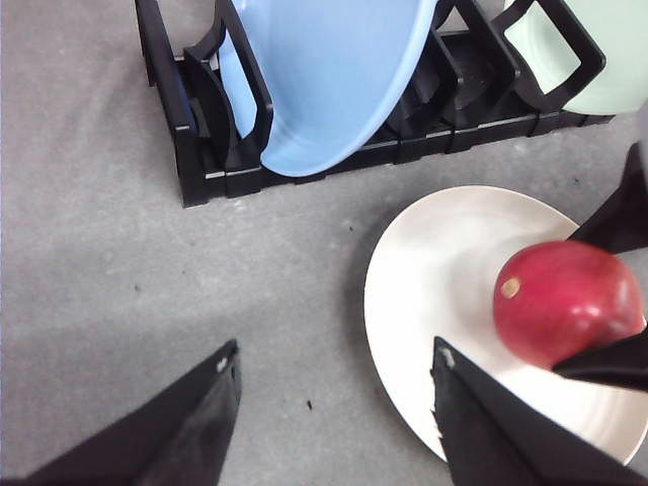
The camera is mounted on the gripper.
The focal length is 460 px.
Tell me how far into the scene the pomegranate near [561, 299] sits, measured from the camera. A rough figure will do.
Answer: 0.24 m
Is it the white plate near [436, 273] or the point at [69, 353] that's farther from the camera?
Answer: The white plate near [436, 273]
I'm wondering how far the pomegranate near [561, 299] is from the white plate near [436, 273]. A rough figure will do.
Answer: 0.10 m
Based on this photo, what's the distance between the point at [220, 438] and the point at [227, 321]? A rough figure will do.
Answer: 0.19 m
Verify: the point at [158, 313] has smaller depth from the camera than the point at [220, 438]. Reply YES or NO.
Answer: NO
